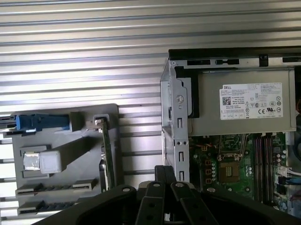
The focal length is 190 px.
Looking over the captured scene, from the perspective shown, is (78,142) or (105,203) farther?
(78,142)

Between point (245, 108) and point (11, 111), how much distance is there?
42.8cm

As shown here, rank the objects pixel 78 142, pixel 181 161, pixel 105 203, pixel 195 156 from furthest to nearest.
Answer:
pixel 195 156 → pixel 78 142 → pixel 181 161 → pixel 105 203

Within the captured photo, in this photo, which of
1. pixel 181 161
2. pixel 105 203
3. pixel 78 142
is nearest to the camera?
pixel 105 203

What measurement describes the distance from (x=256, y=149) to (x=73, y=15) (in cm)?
45.3

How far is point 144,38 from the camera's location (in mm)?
372

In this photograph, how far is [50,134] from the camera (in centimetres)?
36.9

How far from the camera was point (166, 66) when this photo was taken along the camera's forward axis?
0.25m

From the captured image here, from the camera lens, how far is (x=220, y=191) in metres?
0.11

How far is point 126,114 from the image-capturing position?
1.235ft

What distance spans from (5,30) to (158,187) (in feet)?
1.48

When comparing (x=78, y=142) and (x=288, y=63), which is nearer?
(x=288, y=63)

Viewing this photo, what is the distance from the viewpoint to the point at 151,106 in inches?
14.80

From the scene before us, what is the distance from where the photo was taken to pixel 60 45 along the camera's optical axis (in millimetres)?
373

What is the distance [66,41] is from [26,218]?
14.74 inches

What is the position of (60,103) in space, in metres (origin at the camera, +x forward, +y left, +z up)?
(0.376, 0.183, 0.022)

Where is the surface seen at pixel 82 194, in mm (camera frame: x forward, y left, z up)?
(372, 139, -162)

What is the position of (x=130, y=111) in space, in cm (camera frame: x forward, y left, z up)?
(37.6, 4.1, 0.6)

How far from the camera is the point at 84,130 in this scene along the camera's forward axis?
370 mm

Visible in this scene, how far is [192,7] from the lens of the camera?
37.0cm

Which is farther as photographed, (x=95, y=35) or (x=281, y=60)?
(x=95, y=35)

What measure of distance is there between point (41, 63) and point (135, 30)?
0.20 metres

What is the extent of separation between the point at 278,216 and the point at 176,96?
14.5 centimetres
